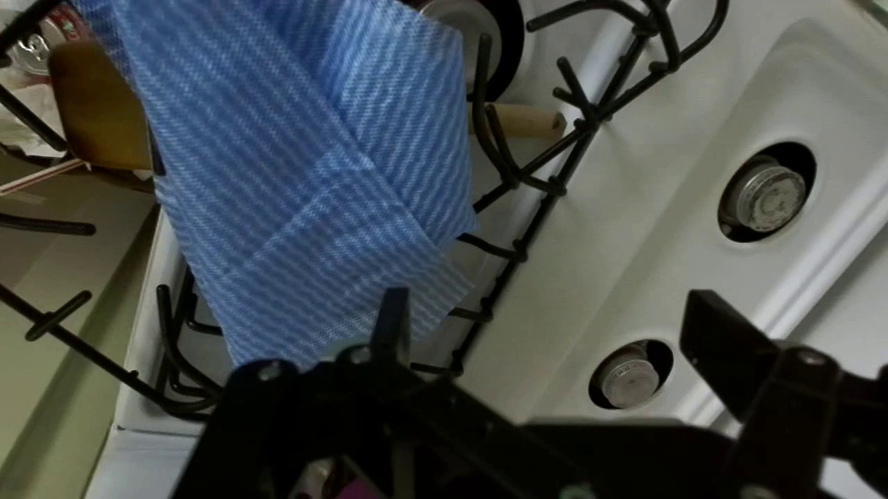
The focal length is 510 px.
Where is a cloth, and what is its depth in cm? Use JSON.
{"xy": [300, 92], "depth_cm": 21.9}
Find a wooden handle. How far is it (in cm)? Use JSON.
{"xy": [528, 122], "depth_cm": 35.8}
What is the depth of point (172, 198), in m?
0.226
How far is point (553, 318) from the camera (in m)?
0.447
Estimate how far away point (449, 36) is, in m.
0.218
